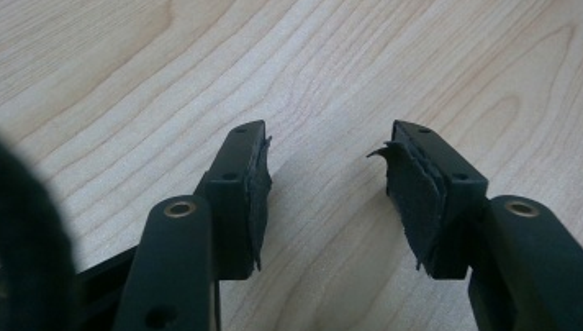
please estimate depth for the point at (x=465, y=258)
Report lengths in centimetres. 7.5 cm.
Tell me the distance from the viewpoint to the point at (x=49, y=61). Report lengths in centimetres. 14.2 cm.
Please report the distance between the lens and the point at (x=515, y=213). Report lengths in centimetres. 6.7 cm.
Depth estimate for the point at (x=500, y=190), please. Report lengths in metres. 0.109 m.
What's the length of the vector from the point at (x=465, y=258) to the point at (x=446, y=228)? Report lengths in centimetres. 0.9 cm.
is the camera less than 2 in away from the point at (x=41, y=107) No.
